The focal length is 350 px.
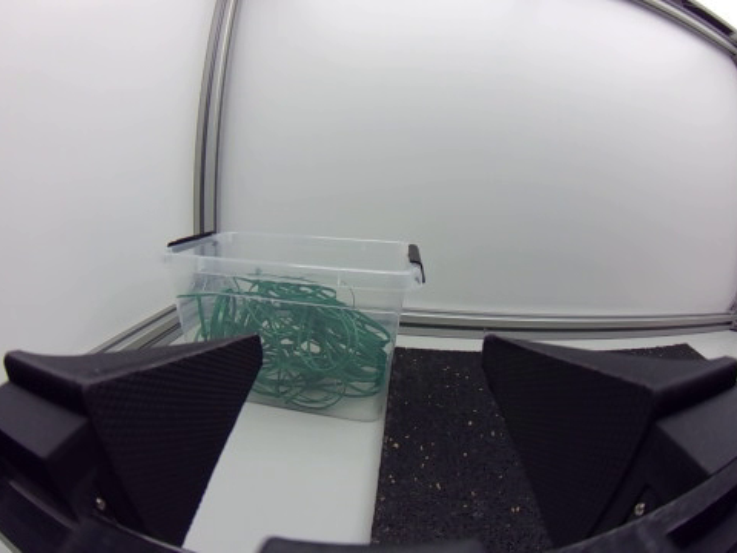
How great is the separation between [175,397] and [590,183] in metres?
0.703

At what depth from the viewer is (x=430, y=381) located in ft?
1.399

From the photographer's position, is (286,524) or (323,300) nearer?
(286,524)

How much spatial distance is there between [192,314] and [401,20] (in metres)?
0.596

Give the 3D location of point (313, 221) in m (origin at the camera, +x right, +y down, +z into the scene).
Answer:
(-0.100, -0.099, 0.627)

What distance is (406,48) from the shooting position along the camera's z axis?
529mm

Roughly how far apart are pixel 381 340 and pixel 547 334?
0.416 metres

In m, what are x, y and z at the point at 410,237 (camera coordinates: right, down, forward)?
(0.075, -0.070, 0.616)

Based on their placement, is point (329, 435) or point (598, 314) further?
point (598, 314)

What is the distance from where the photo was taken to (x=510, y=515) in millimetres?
214

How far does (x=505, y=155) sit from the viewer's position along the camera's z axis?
56.0 cm

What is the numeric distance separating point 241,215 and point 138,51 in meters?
0.370

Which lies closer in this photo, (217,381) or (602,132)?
(217,381)

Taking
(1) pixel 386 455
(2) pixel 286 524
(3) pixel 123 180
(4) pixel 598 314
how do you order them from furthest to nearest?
(4) pixel 598 314 → (3) pixel 123 180 → (1) pixel 386 455 → (2) pixel 286 524

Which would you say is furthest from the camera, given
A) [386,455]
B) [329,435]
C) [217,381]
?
[329,435]

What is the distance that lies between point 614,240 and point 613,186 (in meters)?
0.108

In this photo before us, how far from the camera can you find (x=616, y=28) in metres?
0.450

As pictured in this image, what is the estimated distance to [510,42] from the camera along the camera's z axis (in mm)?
501

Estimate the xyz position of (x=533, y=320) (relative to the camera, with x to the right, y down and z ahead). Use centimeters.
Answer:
(30.3, 8.5, 58.8)

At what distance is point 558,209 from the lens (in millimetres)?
572

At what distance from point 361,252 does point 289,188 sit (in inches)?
9.22

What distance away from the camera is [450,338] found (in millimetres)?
598

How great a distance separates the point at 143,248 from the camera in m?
0.464
